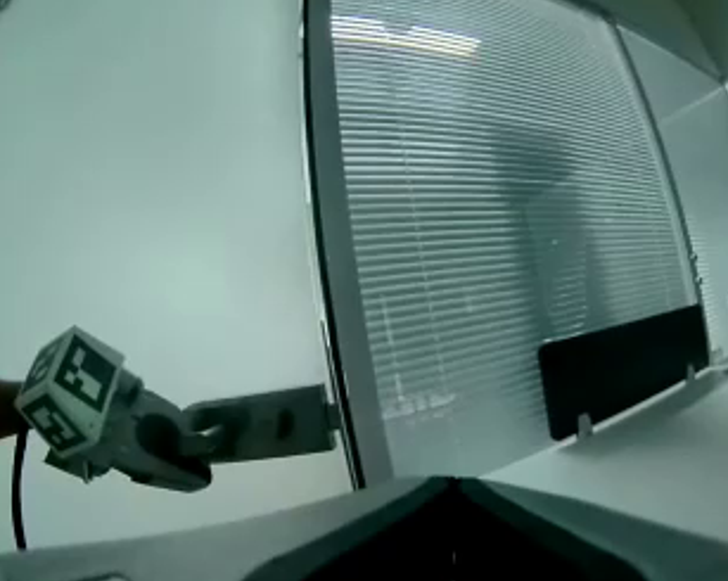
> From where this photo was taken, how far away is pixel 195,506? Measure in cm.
Roughly 56.5 cm from the viewpoint.
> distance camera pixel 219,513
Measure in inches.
It's 22.4 in away.
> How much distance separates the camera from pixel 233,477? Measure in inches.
Somewhere near 23.1 in.
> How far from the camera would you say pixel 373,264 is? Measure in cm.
70.1 cm or so.
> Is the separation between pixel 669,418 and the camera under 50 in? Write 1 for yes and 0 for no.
1
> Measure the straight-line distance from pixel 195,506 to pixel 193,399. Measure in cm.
They're about 18.7 cm apart.
